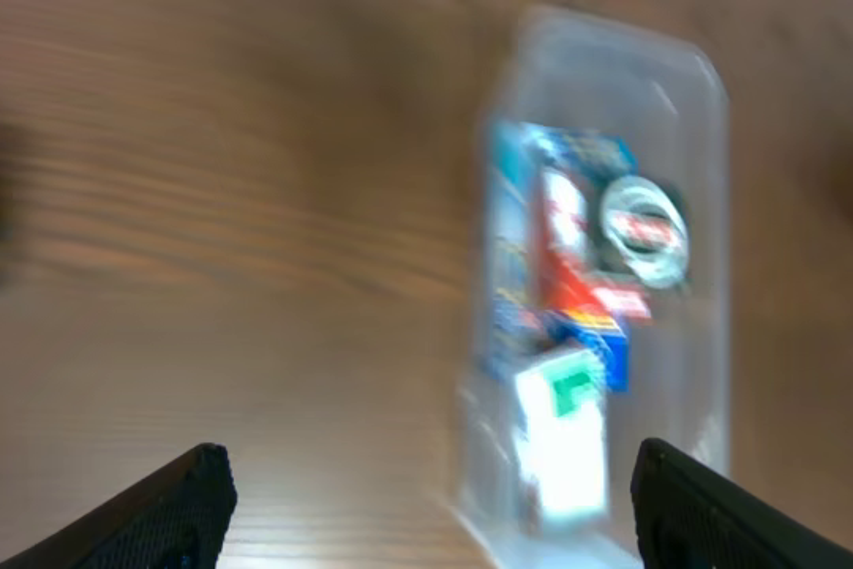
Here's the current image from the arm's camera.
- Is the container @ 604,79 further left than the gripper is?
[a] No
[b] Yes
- a
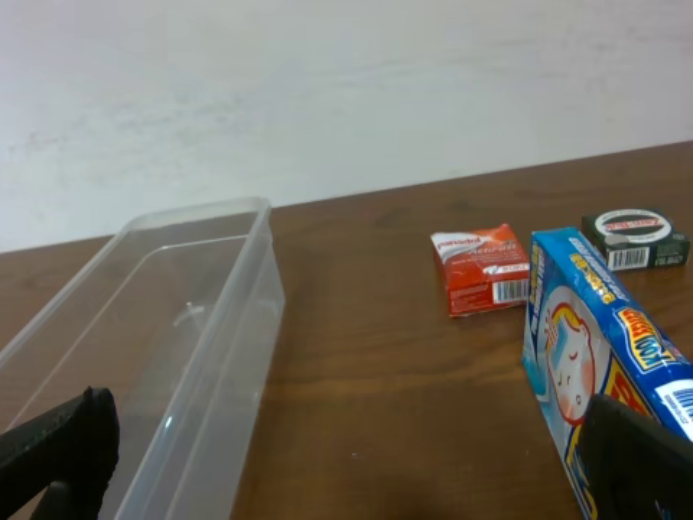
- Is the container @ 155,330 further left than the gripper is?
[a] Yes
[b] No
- a
